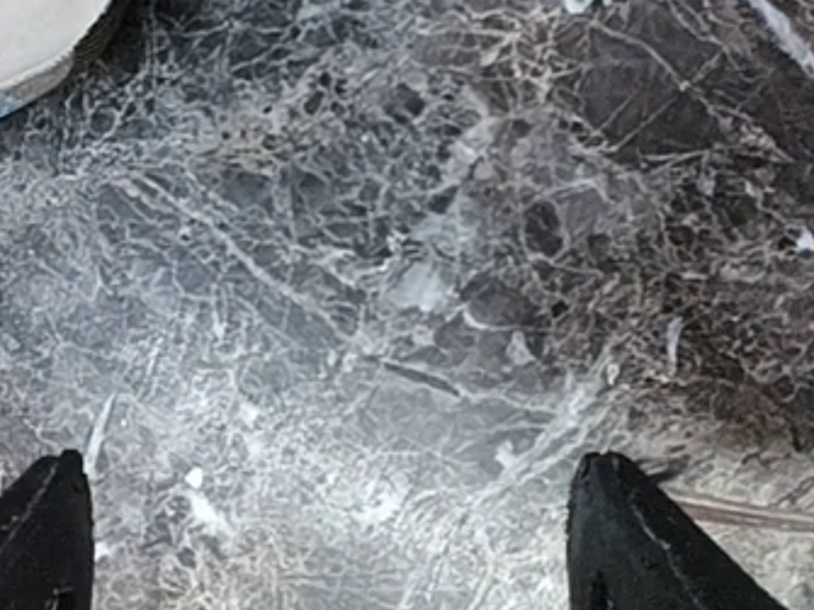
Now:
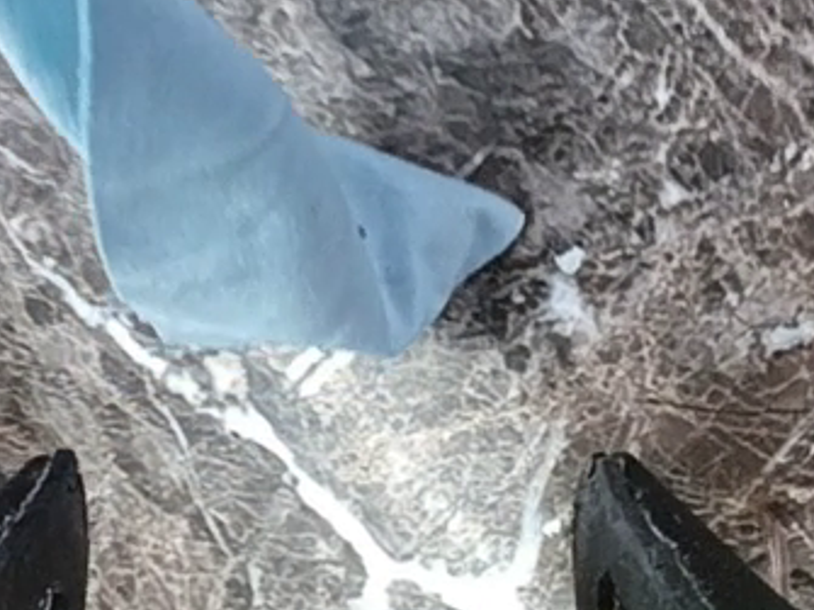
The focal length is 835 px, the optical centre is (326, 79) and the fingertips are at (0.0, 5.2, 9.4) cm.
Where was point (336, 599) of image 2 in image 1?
out of view
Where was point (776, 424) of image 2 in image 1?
[390, 581]
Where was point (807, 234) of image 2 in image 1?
[364, 427]
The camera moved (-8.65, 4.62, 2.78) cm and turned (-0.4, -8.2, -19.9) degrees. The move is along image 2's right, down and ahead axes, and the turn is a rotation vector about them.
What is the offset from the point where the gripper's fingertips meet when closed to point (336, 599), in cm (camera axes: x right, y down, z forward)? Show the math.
In image 1: out of view, so can't triangulate
Depth ≈ 16.2 cm
Right of the camera ≈ 0.2 cm
Down from the camera ≈ 11.6 cm
Offset = (right, down, depth) − fingertips = (0.2, 11.6, 16.2) − (0.0, 5.2, 9.4) = (0.2, 6.4, 6.8) cm
Between the fingers? no
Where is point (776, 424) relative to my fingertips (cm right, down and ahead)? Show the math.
In image 1: (390, 581)
Lens distortion: too large to triangulate
Depth ≈ 13.2 cm
Right of the camera ≈ 8.5 cm
Down from the camera ≈ 6.5 cm
Offset = (right, down, depth) − fingertips = (8.5, 6.5, 13.2) − (0.0, 5.2, 9.4) = (8.5, 1.3, 3.8) cm
Between the fingers? no
